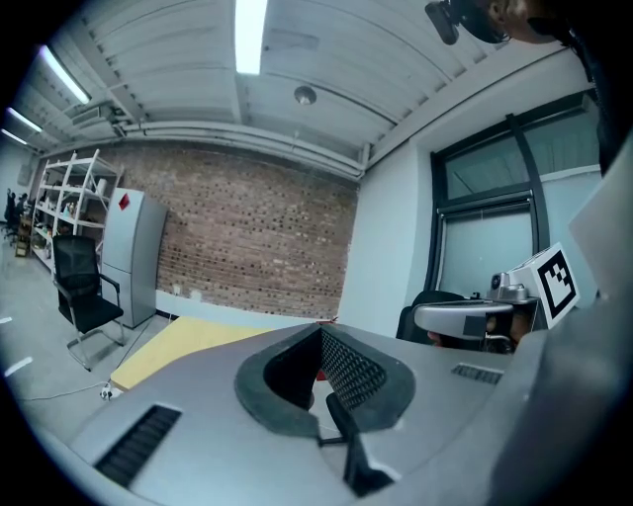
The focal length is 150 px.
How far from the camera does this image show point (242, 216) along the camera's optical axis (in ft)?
5.704

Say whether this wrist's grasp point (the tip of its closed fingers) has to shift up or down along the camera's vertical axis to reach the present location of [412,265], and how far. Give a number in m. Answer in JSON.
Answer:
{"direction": "down", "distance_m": 0.072}

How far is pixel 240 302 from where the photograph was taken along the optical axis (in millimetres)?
1738

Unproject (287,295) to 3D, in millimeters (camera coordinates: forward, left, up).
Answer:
(1924, 424, -614)

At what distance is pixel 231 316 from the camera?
1698 millimetres

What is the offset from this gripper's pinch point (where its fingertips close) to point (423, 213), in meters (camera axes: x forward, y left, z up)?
(1.047, -0.932, 0.381)

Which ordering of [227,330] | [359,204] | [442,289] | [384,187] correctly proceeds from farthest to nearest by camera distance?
[359,204], [384,187], [442,289], [227,330]

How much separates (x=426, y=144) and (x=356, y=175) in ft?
3.199

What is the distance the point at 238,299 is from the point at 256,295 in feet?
0.799

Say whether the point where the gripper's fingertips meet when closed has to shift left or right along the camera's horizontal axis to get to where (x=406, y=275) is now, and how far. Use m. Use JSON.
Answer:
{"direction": "right", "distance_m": 0.728}

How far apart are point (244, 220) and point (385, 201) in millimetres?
1715

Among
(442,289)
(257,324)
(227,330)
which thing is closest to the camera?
(227,330)

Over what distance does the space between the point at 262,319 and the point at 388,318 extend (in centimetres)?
154.3

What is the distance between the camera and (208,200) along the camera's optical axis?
1.589m

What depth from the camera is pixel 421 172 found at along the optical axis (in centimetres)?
116.5

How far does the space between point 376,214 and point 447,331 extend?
1.770 m

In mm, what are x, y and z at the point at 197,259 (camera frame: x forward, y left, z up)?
(1564, 1525, -114)

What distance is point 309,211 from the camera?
1999mm

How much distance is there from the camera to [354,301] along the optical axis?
5.895 ft

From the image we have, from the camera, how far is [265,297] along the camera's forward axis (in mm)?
1836

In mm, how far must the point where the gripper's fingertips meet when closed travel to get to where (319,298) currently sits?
2054

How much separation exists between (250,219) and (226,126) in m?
1.171

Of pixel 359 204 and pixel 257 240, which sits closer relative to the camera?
pixel 257 240

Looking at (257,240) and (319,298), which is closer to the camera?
(257,240)

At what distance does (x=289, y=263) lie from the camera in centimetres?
192.9

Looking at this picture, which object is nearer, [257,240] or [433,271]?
[433,271]

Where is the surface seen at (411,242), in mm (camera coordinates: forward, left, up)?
(1145, -788, 66)
